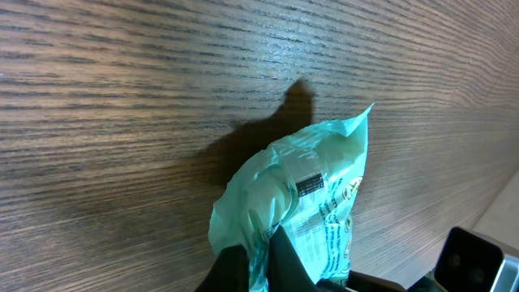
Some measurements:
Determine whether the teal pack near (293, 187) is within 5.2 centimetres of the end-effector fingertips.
Yes.

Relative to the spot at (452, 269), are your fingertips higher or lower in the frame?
Higher.

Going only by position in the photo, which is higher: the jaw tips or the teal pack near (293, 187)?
The teal pack near (293, 187).

